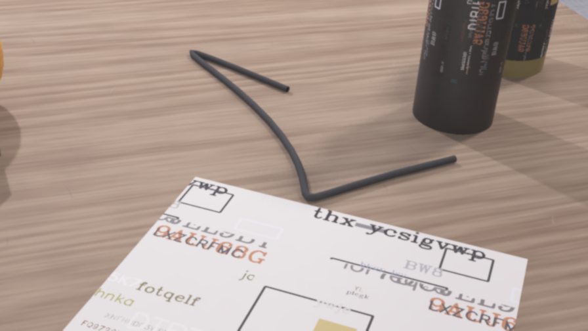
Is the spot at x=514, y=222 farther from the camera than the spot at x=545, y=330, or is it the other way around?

The spot at x=514, y=222.

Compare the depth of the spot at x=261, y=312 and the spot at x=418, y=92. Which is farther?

The spot at x=418, y=92.

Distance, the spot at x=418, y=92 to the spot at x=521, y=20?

12cm.

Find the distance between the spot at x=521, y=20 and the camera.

69cm.

